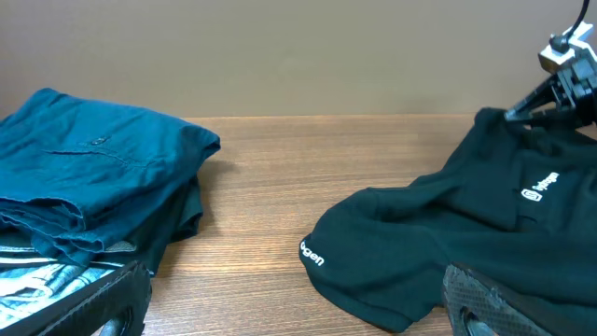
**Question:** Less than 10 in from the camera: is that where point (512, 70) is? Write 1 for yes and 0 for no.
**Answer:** 0

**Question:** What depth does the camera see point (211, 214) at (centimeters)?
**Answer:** Approximately 36.0 cm.

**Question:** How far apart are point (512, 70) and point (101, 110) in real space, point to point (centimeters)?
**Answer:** Approximately 72.2 cm.

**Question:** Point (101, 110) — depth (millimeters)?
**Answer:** Approximately 390 mm.

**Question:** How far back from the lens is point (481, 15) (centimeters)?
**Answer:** Approximately 53.3 cm.

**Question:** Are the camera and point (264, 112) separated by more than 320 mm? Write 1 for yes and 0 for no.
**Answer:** 1

